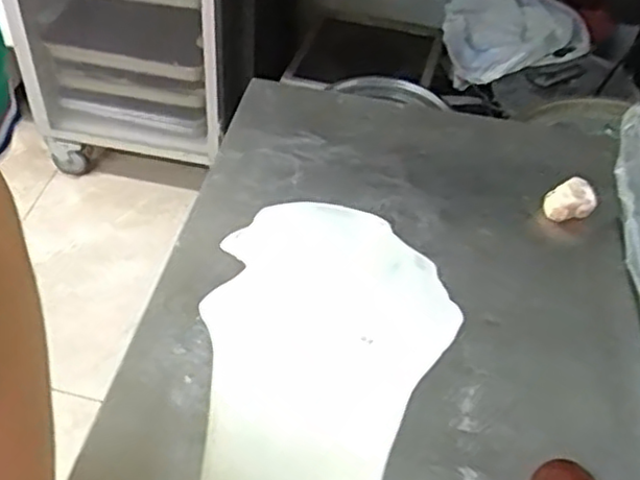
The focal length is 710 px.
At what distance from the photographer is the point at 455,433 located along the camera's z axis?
490mm

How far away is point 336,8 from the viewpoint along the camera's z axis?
2064mm

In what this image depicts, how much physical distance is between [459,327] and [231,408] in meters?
0.19

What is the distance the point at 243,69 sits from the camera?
1.56 meters

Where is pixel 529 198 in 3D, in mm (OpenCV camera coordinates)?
(188, -37, 652)

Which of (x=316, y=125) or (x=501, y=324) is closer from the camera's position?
(x=501, y=324)

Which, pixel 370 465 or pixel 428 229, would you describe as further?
pixel 428 229

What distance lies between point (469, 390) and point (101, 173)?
4.935 ft

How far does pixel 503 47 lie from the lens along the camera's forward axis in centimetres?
160.4

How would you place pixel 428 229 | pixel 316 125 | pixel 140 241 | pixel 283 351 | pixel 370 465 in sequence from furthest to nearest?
pixel 140 241 → pixel 316 125 → pixel 428 229 → pixel 283 351 → pixel 370 465

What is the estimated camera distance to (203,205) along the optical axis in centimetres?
62.5

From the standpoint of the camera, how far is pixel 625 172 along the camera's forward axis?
2.050ft

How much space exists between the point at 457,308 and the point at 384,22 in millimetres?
1481

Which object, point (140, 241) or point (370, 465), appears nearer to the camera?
point (370, 465)

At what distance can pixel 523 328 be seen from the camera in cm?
55.9

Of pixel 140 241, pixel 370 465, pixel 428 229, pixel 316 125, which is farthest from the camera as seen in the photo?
pixel 140 241

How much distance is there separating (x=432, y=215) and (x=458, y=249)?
0.136 feet

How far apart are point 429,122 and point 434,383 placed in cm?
34.1

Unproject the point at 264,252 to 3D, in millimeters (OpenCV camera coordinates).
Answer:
(-46, 10, 587)

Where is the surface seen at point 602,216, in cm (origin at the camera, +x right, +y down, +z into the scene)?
(24.6, -2.1, 63.9)

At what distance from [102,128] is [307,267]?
52.81 inches

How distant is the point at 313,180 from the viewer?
25.66 inches

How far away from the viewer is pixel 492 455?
478 millimetres
